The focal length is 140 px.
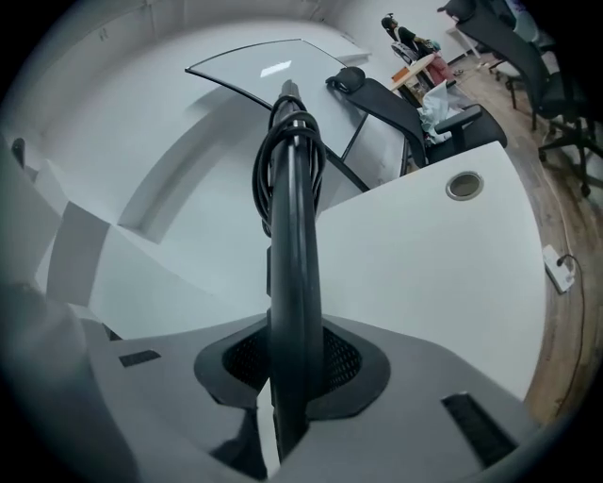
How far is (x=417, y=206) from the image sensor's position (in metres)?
0.219

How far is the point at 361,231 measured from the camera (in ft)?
1.091

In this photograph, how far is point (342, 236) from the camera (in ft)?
1.284

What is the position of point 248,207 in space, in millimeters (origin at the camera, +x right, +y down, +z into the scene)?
(-259, -180, 682)

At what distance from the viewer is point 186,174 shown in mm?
560

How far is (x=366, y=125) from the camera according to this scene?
1.055 metres

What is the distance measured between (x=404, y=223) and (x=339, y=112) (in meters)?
0.722

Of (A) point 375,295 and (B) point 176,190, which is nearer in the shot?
(A) point 375,295

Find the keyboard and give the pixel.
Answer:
(293, 237)

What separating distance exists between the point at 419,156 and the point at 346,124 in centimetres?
46.6

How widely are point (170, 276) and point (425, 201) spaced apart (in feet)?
2.450

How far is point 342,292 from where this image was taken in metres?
0.281

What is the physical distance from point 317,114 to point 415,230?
0.654 m

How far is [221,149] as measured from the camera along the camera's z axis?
62.7cm

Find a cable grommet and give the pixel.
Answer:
[464,186]

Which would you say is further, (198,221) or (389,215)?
(198,221)

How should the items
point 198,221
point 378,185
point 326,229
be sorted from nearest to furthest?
point 326,229 < point 198,221 < point 378,185

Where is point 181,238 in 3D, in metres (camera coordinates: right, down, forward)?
(-0.556, -0.021, 0.555)

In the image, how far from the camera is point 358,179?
0.558 meters
